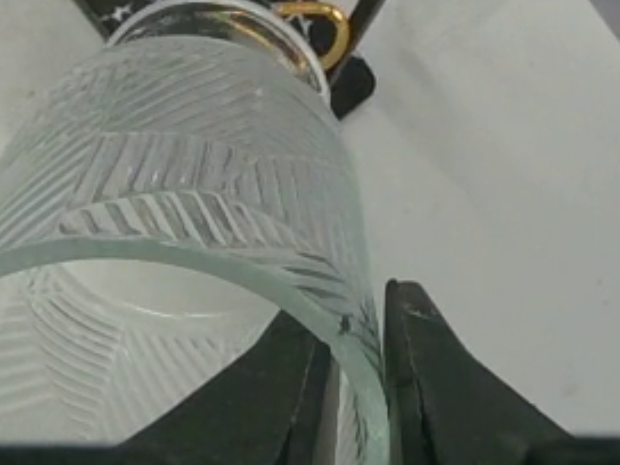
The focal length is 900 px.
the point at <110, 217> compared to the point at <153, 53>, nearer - The point at <110, 217>
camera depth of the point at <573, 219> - 69.0cm
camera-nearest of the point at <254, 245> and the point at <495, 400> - The point at <495, 400>
